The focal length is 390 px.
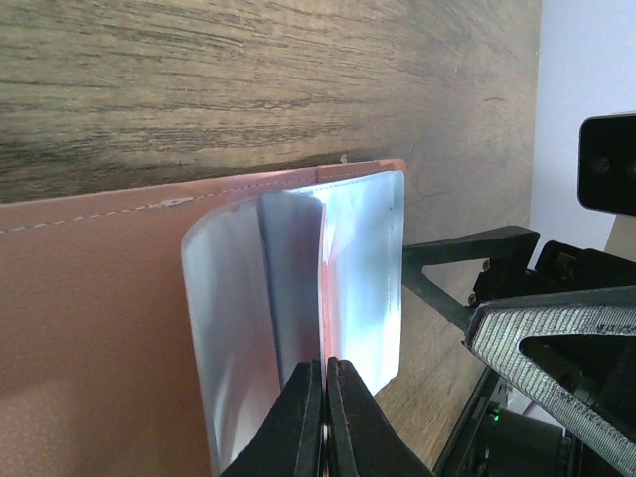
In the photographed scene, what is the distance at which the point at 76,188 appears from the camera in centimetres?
7.4

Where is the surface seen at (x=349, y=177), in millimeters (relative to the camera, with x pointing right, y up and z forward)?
(10, 23, 140)

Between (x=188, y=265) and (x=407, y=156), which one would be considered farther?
(x=407, y=156)

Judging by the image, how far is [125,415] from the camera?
0.279 feet

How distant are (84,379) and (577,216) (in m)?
0.604

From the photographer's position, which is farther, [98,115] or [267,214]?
[267,214]

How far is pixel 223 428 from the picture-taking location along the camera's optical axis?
0.325 feet

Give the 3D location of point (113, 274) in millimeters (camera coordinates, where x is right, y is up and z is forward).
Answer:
(-43, -7, 80)

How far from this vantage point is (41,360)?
7.1cm

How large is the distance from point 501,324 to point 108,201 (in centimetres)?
11.0

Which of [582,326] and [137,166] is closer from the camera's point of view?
[137,166]

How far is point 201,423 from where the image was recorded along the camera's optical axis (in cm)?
10.2

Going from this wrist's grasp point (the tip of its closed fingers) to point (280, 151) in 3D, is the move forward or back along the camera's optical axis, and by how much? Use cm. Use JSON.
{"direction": "forward", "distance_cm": 2.5}

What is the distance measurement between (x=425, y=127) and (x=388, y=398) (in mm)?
144

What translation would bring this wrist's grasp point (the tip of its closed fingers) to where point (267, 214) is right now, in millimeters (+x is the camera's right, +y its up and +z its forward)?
(-16, 42, 14)

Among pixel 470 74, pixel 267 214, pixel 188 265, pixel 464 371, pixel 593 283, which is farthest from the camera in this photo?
pixel 464 371

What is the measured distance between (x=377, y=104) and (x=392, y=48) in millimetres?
29

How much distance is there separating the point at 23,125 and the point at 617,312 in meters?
0.153

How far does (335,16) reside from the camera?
0.136 meters

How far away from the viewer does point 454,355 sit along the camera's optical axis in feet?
0.957

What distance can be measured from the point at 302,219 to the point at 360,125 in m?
0.061

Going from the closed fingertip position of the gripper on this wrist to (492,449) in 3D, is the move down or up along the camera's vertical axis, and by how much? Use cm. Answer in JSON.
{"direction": "down", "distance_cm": 13.9}

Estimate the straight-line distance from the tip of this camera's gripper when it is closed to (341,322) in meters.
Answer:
0.047

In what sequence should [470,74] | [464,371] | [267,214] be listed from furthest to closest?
[464,371] > [470,74] > [267,214]

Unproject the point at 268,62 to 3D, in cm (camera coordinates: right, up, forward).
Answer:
(-1.5, 5.2, 11.2)

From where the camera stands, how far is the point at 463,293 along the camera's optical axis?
0.963 feet

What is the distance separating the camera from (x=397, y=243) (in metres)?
0.163
